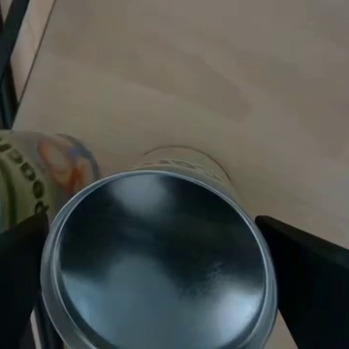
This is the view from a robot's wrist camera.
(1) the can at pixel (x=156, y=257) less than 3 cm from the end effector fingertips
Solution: yes
